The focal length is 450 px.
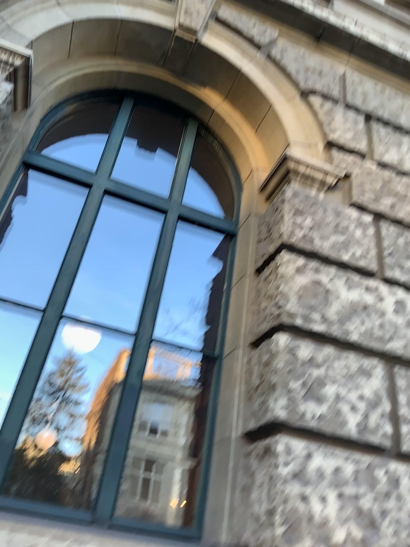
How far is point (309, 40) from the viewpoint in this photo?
385cm

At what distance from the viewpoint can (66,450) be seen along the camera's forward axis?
2.31 m

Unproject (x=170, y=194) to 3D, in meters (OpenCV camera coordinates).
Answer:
(-0.25, -0.54, 3.34)

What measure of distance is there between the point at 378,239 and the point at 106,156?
196 cm

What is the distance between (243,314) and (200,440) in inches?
30.2

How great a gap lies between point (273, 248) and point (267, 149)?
3.27 ft

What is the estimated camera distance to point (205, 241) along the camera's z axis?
11.0 feet

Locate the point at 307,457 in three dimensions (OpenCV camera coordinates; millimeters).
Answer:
(469, 860, 2066)

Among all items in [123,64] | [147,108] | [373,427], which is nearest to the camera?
[373,427]

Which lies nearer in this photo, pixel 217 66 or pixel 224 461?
pixel 224 461

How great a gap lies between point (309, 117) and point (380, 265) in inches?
50.5

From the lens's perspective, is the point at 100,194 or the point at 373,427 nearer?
the point at 373,427

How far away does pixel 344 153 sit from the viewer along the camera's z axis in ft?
10.7

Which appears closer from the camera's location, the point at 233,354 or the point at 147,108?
the point at 233,354

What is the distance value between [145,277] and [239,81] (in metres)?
1.72

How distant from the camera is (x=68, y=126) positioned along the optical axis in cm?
422

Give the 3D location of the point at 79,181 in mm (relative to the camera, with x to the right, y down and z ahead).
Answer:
(-860, -592, 3121)

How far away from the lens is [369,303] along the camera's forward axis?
8.43 ft

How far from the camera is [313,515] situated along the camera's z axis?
189 centimetres

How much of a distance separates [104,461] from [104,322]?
754 mm

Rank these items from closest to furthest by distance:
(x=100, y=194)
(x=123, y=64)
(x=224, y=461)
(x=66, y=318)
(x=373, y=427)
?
(x=373, y=427) → (x=224, y=461) → (x=66, y=318) → (x=100, y=194) → (x=123, y=64)

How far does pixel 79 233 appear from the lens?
286 centimetres

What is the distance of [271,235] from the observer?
9.22 ft
